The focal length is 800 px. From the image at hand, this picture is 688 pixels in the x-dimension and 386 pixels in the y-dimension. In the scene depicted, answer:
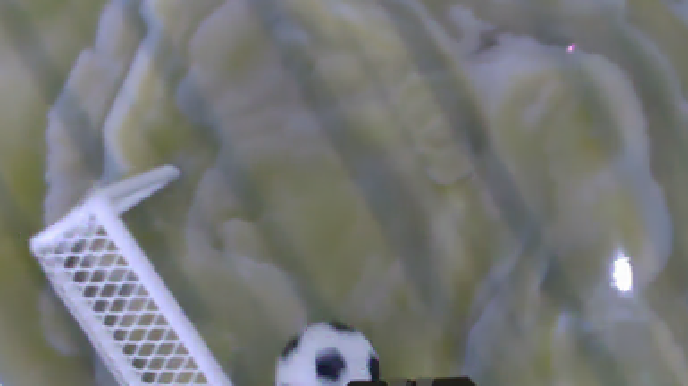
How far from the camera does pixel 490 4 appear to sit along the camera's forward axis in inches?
10.55

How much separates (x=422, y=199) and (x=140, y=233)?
0.339 ft

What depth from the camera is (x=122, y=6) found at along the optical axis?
0.288 meters

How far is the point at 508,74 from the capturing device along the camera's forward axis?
0.271 m

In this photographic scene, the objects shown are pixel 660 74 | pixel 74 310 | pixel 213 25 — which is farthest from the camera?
pixel 74 310

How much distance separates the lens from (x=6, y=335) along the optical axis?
0.314 meters

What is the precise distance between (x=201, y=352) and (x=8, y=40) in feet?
0.425

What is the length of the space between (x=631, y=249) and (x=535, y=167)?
44mm

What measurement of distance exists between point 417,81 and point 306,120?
0.041 metres

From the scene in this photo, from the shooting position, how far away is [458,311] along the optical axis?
287 millimetres

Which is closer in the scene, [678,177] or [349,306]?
[678,177]

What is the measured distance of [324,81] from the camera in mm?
281

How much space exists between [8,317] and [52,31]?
0.107 metres

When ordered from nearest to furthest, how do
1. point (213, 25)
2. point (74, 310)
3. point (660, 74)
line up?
point (660, 74) → point (213, 25) → point (74, 310)

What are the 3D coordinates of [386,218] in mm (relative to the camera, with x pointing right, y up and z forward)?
(15, -9, 285)

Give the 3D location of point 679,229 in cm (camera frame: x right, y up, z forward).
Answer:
(11.5, -1.3, 26.9)

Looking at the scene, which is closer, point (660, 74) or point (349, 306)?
point (660, 74)

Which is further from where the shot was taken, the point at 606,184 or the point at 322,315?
the point at 322,315

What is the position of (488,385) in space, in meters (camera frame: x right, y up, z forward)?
(0.052, -0.070, 0.289)

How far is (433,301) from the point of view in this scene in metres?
0.287

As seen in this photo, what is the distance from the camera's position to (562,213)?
0.275 metres

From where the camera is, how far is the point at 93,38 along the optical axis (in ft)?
0.958

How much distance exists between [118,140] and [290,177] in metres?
0.063
